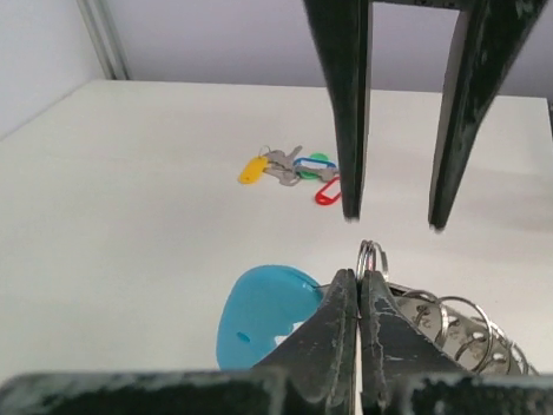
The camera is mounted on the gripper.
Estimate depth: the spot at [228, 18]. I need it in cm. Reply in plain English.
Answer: In this image, the depth of the spot at [228, 18] is roughly 80.4 centimeters.
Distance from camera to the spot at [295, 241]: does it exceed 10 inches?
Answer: Yes.
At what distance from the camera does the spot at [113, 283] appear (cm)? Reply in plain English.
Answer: In this image, the depth of the spot at [113, 283] is roughly 47.2 centimeters.
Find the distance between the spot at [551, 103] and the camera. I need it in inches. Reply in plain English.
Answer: The spot at [551, 103] has a depth from the camera of 25.6 inches.
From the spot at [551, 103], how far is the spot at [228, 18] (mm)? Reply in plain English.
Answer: A string stretched from the spot at [551, 103] to the spot at [228, 18] would measure 492 millimeters.
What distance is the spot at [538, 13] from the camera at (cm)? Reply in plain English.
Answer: In camera coordinates, the spot at [538, 13] has a depth of 11.9 centimeters.
